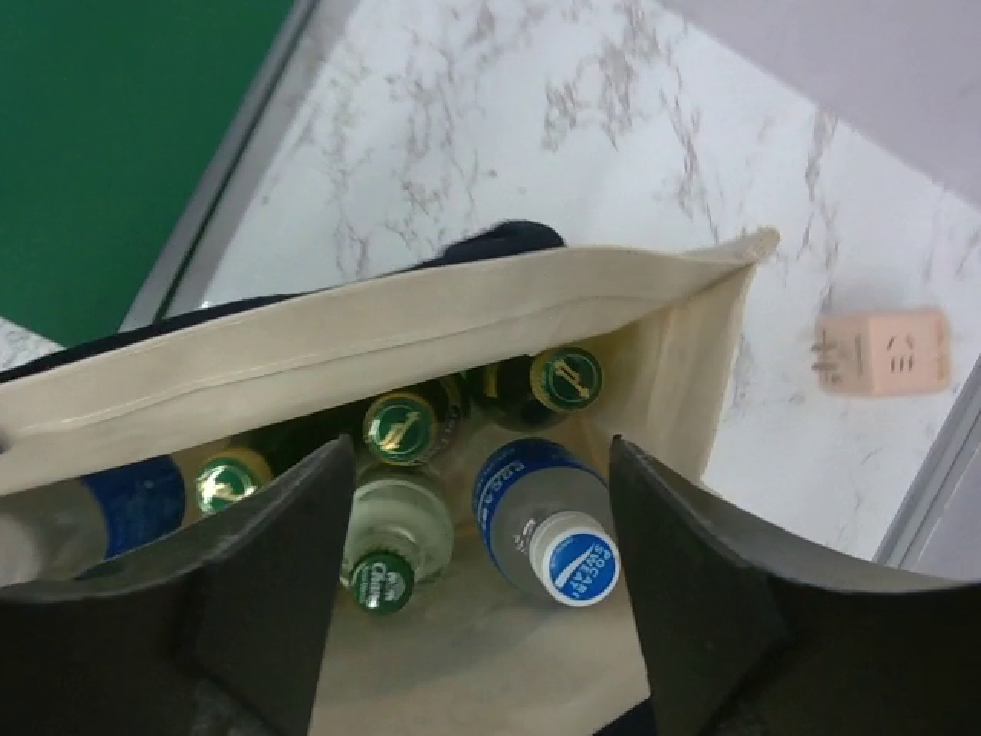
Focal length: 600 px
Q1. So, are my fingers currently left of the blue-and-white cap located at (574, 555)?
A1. Yes.

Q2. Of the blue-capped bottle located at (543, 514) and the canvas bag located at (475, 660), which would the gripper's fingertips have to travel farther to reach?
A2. The canvas bag.

